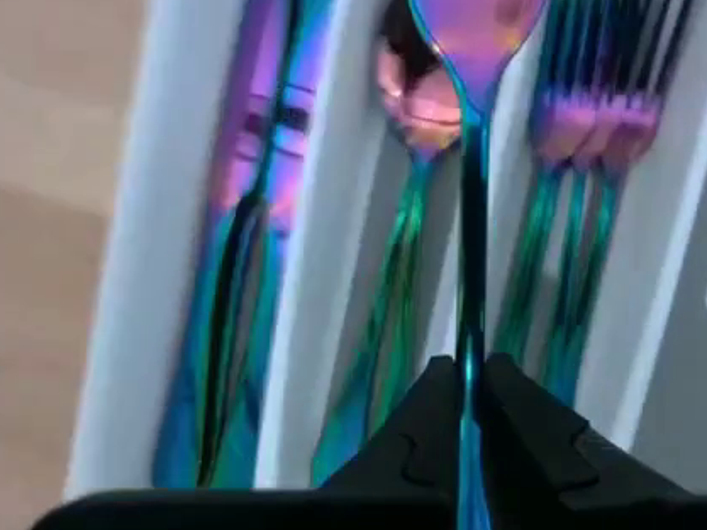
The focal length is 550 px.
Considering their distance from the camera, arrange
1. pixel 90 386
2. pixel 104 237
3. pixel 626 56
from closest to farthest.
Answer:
pixel 626 56, pixel 90 386, pixel 104 237

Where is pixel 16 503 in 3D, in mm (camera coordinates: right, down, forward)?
(-155, 111, 267)

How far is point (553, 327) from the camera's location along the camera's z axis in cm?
19.5

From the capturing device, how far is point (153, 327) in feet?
0.749

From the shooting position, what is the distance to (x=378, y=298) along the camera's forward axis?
21.1 centimetres

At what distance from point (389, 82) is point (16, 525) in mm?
260

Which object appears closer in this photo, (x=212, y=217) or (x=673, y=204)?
(x=673, y=204)

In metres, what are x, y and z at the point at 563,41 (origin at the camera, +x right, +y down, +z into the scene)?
(0.073, -0.078, 0.185)

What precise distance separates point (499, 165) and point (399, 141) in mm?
38

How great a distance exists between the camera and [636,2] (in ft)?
0.589

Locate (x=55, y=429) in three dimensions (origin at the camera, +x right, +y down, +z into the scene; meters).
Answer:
(-0.134, 0.075, 0.261)

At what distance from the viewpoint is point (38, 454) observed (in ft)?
0.866

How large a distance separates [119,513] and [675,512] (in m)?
0.037

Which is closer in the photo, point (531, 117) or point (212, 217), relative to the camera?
point (531, 117)

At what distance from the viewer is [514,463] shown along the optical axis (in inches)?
2.77

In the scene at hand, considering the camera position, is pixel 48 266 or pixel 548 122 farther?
pixel 48 266

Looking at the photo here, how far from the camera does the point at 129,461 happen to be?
23.3 centimetres

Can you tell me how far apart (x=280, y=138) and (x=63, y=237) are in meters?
0.116

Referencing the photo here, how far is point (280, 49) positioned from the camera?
214 millimetres

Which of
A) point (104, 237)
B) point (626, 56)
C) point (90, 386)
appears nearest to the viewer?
point (626, 56)

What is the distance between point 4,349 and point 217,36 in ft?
0.569

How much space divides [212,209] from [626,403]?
17.2 cm

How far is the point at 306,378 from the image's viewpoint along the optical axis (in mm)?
215
